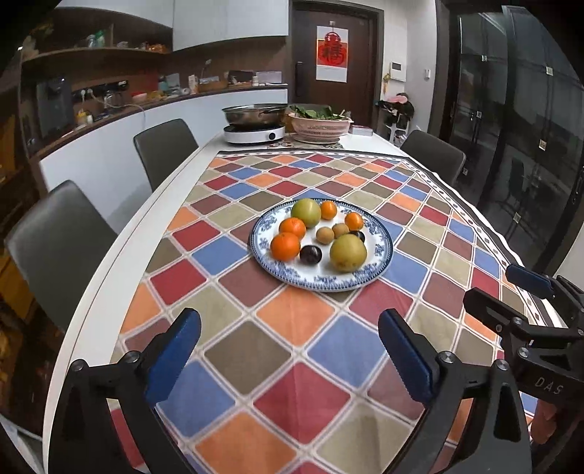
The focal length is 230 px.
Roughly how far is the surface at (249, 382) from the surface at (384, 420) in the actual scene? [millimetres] About 136 millimetres.
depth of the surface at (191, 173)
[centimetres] Looks like 58.3 centimetres.
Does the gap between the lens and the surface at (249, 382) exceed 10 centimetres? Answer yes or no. yes
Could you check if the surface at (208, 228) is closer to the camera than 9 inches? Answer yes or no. no
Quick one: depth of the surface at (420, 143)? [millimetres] Looks like 780 millimetres.
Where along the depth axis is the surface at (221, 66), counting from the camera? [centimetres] Roughly 153.5 centimetres.
